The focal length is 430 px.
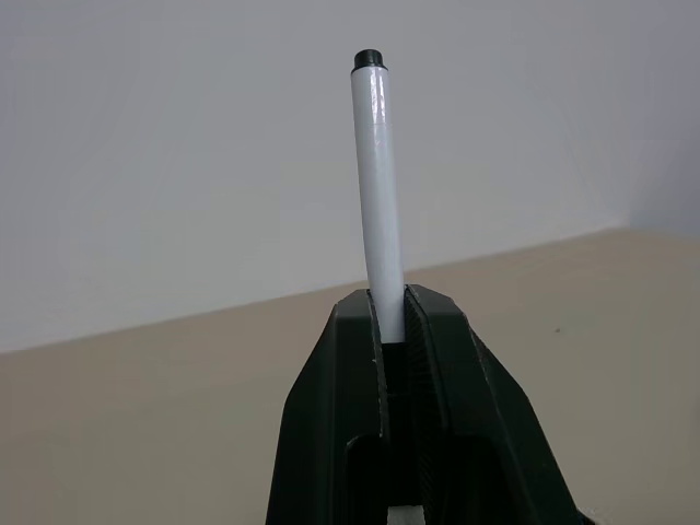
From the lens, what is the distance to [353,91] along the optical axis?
95mm

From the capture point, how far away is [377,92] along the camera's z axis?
0.301 feet

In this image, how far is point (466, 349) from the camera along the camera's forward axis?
2.69 inches

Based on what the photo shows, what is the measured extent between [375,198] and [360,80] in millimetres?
26

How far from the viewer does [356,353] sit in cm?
6.8

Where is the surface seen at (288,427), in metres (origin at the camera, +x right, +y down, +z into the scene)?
(-0.009, 0.024, 0.062)

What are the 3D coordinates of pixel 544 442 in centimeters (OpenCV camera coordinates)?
(2.7, 2.5, 6.0)

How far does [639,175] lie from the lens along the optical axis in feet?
2.79

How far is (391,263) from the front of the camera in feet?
0.29

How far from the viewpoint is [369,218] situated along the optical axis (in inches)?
3.60

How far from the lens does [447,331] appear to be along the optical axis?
7.2cm

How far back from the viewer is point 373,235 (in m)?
0.09

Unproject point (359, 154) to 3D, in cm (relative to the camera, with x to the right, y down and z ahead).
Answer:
(0.2, -2.3, 9.3)
